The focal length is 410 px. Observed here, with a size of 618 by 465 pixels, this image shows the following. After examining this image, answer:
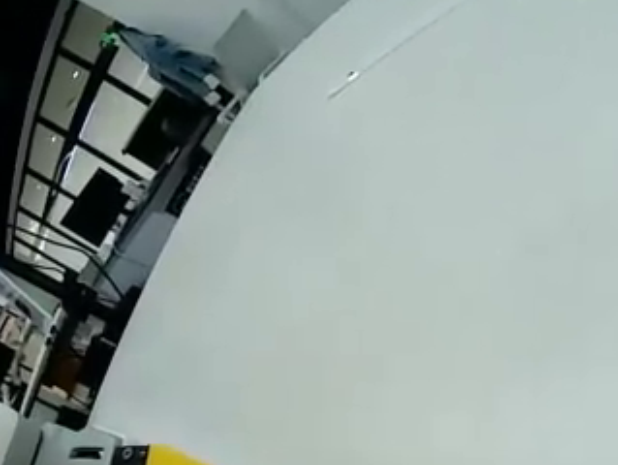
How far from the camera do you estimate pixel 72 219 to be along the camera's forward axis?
2.446 metres

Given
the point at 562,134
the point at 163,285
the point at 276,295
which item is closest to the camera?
the point at 562,134

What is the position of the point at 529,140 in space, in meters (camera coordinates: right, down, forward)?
(0.098, -0.046, 0.162)

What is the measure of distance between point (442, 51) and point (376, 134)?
9.5cm

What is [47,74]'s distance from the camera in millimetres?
3096

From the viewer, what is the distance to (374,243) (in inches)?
8.22

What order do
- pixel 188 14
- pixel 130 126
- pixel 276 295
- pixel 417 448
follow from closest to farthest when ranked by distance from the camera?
pixel 417 448, pixel 276 295, pixel 188 14, pixel 130 126

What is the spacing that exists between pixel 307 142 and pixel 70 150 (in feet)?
14.414

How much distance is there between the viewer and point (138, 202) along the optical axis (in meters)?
2.537

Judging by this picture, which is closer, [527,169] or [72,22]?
[527,169]

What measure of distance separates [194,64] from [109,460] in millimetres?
2517

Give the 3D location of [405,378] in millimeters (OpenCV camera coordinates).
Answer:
(36, 51, 138)

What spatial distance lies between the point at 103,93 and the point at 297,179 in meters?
3.884

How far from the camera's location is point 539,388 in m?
0.097

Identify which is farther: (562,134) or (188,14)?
(188,14)

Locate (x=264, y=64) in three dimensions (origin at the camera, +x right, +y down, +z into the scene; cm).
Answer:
(-23.3, -101.1, 229.9)

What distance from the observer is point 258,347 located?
0.236m

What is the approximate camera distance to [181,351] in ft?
1.117

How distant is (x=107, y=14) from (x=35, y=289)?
7.548ft

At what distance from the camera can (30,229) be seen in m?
4.454

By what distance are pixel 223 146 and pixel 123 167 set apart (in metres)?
3.657

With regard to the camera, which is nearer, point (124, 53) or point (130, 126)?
point (124, 53)

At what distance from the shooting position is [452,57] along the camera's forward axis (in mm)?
272
